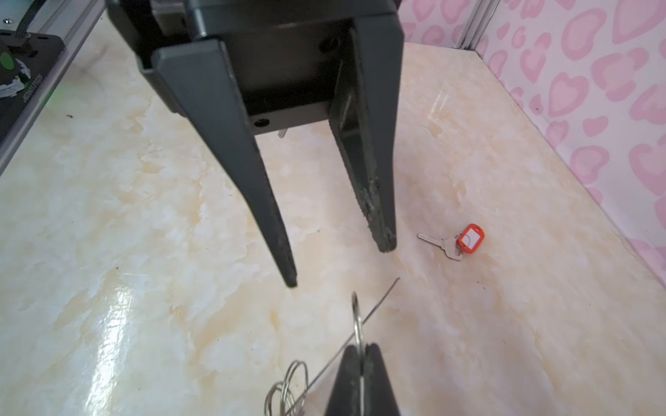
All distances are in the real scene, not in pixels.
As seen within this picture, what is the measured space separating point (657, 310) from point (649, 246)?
0.339 ft

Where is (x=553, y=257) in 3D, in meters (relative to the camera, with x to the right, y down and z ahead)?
(0.270, 0.057, 0.324)

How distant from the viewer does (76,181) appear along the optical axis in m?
0.29

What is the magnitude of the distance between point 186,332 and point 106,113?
0.27 m

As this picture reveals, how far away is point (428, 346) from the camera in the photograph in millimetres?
249

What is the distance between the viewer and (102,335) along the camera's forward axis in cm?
22.7

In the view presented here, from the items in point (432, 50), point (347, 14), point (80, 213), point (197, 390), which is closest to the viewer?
point (347, 14)

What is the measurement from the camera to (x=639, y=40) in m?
0.35

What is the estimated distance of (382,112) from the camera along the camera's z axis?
10.2cm

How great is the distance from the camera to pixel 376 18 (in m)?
0.10

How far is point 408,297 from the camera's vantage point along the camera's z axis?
0.27m

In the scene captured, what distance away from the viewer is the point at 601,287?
1.017 ft

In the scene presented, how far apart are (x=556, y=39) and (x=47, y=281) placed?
29.42 inches

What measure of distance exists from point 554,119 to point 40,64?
75.6cm

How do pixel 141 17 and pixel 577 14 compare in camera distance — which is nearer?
pixel 141 17

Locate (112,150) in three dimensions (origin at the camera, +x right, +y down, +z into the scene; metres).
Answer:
(-0.229, -0.057, 0.320)

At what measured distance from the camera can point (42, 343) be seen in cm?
22.1

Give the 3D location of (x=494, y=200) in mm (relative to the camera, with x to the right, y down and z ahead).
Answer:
(218, -9, 363)

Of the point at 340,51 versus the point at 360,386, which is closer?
the point at 360,386

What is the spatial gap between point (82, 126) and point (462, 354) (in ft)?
1.46

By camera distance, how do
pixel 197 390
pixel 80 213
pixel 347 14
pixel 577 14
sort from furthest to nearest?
1. pixel 577 14
2. pixel 80 213
3. pixel 197 390
4. pixel 347 14

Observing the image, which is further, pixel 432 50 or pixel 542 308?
pixel 432 50

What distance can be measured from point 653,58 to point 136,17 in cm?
57.7
